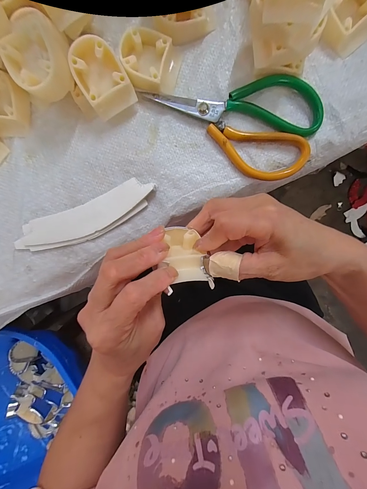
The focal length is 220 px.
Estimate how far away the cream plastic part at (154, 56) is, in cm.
23.3
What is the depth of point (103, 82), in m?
0.212
